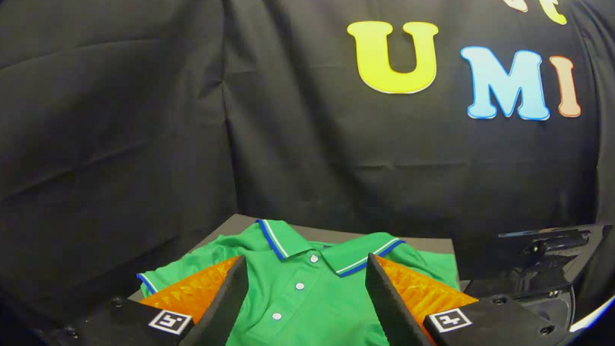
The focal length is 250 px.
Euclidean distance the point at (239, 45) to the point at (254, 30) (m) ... 0.086
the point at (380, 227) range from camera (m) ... 0.928
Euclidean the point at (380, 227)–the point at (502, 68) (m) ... 0.853
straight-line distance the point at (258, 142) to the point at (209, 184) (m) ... 0.251
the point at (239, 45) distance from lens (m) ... 0.788
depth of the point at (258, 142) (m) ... 0.890
